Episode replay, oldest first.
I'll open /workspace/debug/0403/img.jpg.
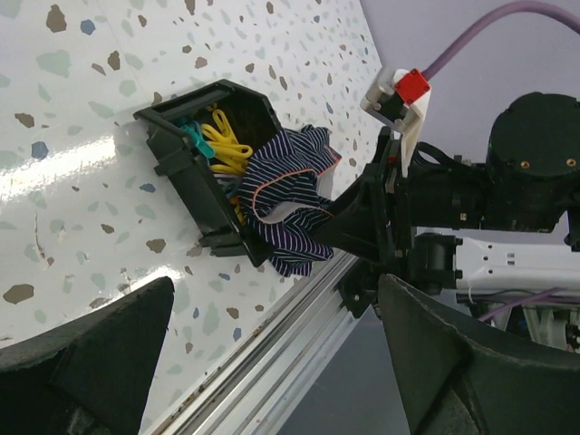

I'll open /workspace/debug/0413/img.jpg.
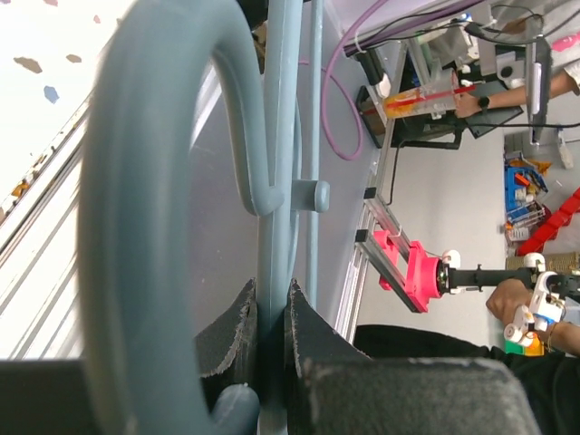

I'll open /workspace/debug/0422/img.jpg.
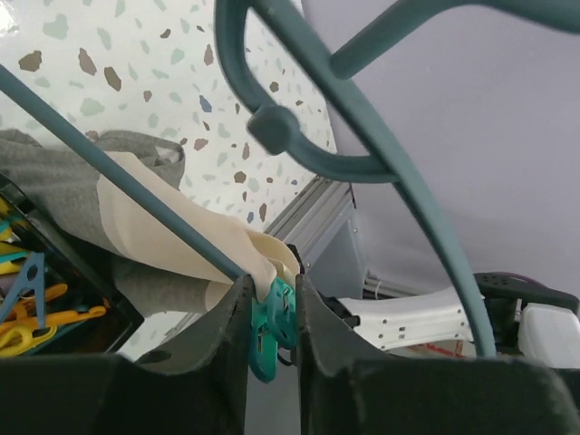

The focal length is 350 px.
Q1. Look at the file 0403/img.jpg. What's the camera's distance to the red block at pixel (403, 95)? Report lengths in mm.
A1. 245 millimeters

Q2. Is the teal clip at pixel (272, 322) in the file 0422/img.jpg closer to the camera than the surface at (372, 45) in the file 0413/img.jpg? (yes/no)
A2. yes

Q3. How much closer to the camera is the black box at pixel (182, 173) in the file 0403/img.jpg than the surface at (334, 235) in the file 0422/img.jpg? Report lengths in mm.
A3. 318 millimeters

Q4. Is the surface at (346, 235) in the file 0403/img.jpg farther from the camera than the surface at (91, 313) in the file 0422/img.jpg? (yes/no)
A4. yes

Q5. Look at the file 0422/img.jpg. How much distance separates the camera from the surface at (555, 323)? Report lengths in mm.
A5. 403 millimeters

